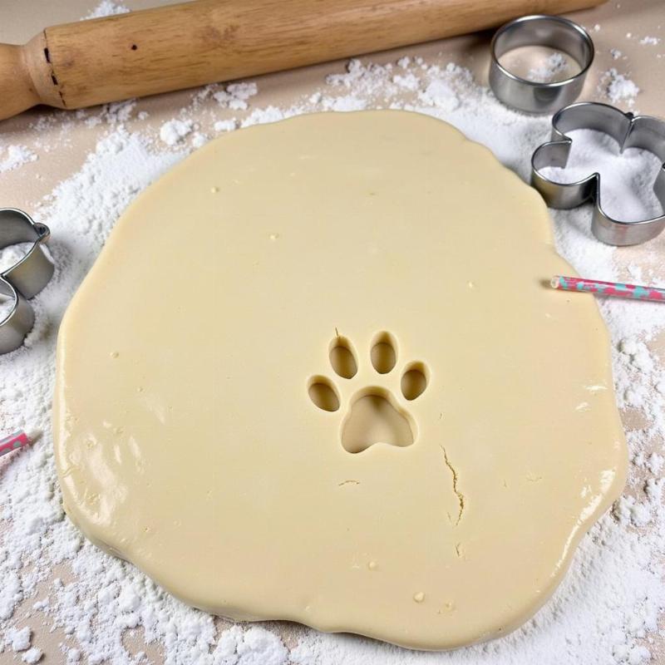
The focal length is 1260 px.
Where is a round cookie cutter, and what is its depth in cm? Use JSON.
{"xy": [539, 37], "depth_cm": 70.7}
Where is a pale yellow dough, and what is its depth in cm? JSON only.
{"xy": [267, 344], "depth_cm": 58.8}
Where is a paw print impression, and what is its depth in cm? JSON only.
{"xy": [371, 393], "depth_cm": 58.0}
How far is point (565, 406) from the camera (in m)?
0.57
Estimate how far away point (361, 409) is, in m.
0.58
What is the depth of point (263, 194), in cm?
63.2
